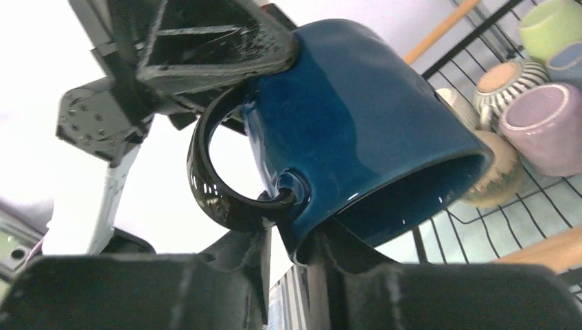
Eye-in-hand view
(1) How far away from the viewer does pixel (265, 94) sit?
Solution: 0.122 m.
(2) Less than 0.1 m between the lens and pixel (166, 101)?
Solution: Nope.
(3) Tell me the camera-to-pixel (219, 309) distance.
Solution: 0.048 m.
